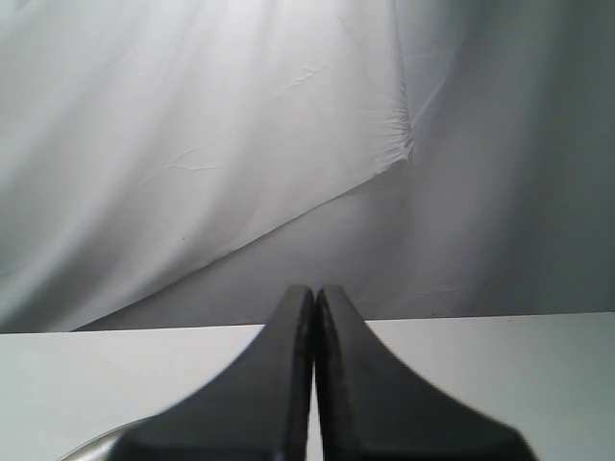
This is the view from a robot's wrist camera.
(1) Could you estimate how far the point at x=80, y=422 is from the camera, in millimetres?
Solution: 573 millimetres
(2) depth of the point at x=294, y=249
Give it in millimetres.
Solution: 1030 millimetres
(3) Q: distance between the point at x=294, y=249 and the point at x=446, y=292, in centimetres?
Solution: 34.6 centimetres
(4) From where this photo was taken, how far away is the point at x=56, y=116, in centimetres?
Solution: 96.3 centimetres
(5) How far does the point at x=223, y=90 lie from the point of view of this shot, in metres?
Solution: 0.924 metres
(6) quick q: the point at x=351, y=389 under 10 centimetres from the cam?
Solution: yep
